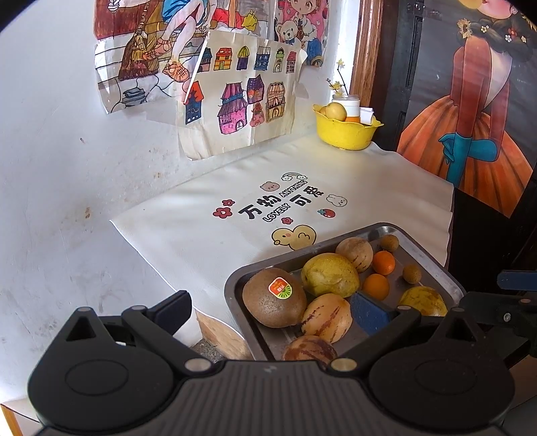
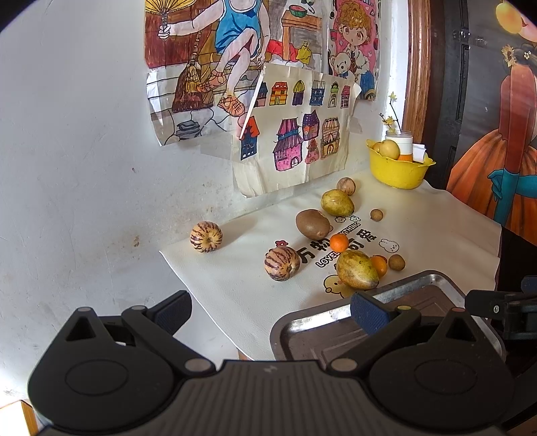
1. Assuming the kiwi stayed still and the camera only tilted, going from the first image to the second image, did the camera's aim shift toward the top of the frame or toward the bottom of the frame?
Toward the bottom of the frame
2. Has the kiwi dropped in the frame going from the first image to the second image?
No
